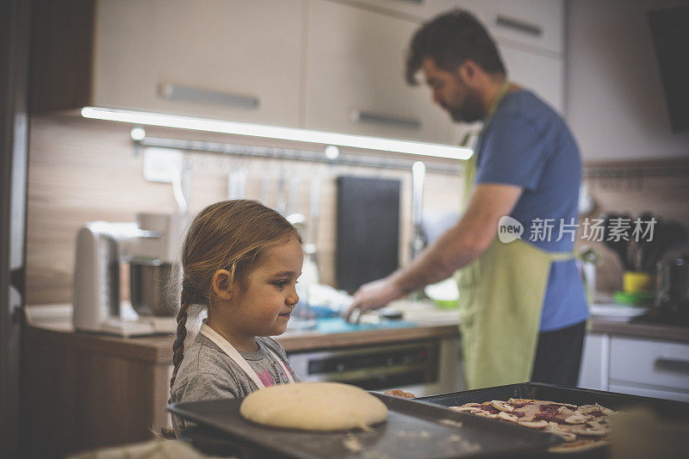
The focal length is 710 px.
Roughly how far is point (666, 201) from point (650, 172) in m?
0.13

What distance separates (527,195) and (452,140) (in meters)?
0.64

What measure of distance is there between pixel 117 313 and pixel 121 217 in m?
0.45

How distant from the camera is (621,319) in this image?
2162 millimetres

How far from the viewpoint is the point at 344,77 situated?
2.10 meters

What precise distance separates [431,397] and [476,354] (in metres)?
1.08

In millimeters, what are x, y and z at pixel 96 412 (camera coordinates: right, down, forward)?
(-574, 422, 1641)

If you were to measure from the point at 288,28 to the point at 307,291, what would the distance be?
744 millimetres

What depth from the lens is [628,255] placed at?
2.70 metres

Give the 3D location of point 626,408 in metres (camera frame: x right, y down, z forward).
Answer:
(0.32, 0.21, 0.82)

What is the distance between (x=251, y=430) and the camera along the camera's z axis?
2.05 feet

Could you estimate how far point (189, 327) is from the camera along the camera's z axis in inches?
59.5

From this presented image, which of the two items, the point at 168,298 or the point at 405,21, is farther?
the point at 405,21

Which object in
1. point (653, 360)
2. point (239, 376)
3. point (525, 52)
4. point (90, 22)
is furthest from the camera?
point (525, 52)

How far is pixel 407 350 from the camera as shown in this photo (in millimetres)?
1999

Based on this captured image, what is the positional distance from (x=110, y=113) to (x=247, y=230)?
0.83 m

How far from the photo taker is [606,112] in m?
2.75

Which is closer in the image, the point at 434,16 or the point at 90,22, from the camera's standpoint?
the point at 90,22

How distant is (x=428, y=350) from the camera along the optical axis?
6.75 ft

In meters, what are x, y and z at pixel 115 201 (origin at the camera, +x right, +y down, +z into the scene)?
(-0.66, -0.08, 2.05)

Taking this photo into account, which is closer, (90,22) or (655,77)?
(90,22)

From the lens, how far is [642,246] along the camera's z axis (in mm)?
2441

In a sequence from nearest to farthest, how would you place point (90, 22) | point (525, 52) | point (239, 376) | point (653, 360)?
point (239, 376) → point (90, 22) → point (653, 360) → point (525, 52)
